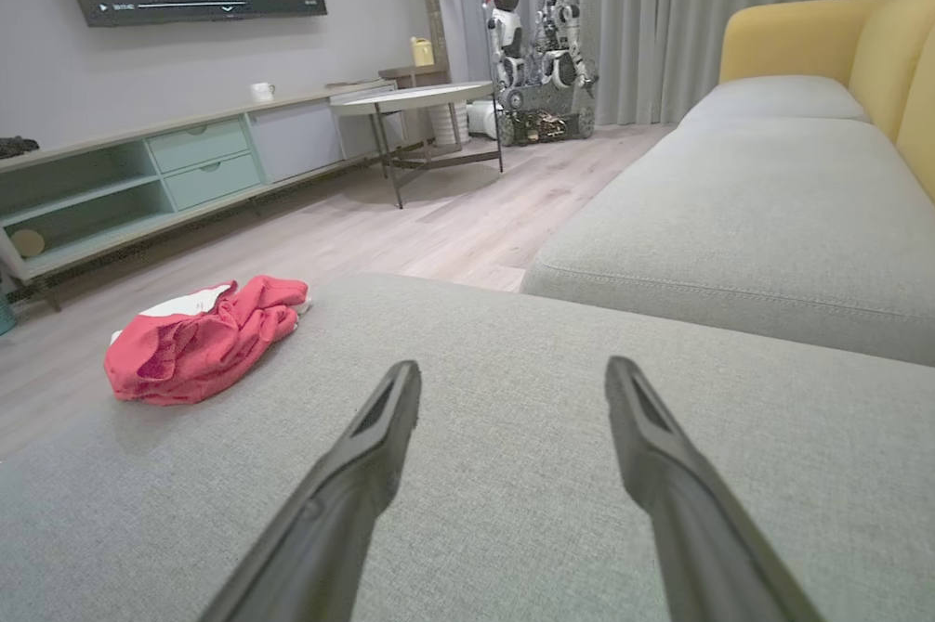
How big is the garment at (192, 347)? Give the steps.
Actual size ≈ 20.2 cm
Edges: (109, 380), (310, 302)
Apparent size = √((310 − 109)² + (380 − 302)²) = 216 px
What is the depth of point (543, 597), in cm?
21.3
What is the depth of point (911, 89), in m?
1.10
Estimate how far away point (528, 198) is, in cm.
211.1
